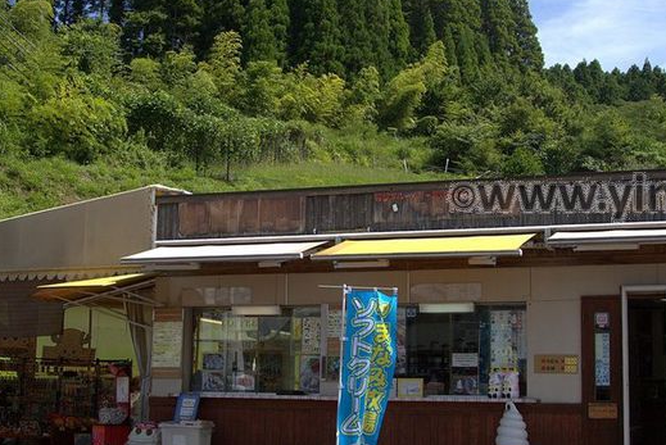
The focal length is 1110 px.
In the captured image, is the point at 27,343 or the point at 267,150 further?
the point at 267,150

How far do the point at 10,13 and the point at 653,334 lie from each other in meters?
42.5

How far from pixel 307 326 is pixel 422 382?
166 centimetres

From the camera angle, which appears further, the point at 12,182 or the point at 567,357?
the point at 12,182

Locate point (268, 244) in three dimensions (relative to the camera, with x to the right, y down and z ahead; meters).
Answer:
(-0.79, 0.27, 13.68)

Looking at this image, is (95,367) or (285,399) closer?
(285,399)

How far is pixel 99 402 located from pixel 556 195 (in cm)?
849

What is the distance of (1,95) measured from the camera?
38261mm

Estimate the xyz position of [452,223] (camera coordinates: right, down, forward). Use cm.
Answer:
(140, 1, 1305)

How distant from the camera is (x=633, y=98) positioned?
219ft

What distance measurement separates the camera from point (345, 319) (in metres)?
10.7

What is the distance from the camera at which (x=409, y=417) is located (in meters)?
12.9

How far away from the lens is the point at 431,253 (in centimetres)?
1198

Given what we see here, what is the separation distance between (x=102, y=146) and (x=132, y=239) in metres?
21.5

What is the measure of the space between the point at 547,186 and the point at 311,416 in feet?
12.8

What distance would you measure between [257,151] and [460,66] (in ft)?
93.4

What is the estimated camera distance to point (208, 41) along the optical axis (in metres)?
57.7

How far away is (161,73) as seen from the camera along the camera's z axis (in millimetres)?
48456

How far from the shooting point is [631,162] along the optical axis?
1548 inches

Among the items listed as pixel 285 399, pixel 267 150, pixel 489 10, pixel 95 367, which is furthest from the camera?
pixel 489 10

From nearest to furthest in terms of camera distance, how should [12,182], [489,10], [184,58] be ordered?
[12,182]
[184,58]
[489,10]

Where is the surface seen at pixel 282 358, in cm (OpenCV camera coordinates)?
(-62, 167, 1376)

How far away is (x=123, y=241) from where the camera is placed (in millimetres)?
14939
